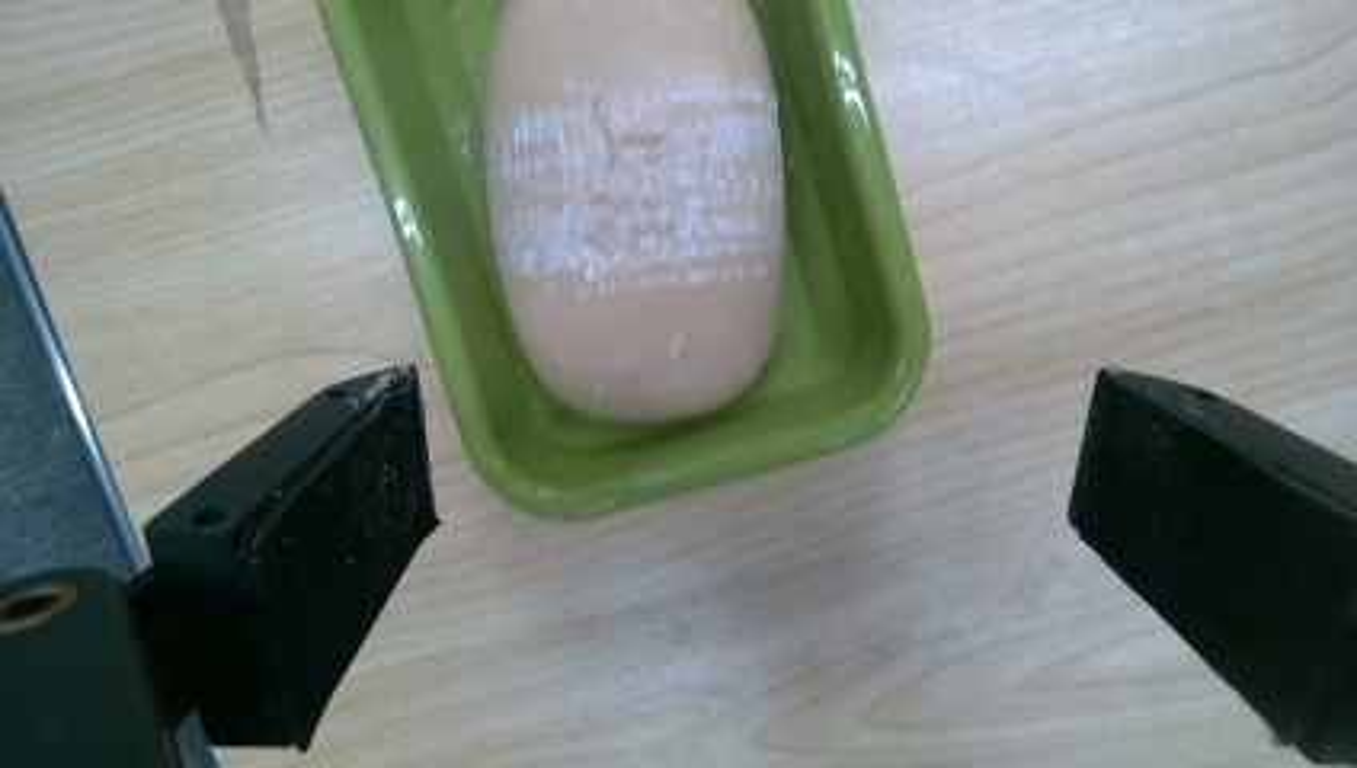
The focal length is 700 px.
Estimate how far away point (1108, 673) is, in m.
0.17
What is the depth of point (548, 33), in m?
0.12
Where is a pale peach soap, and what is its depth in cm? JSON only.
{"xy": [635, 206], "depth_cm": 12.5}
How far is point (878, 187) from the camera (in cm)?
12.5
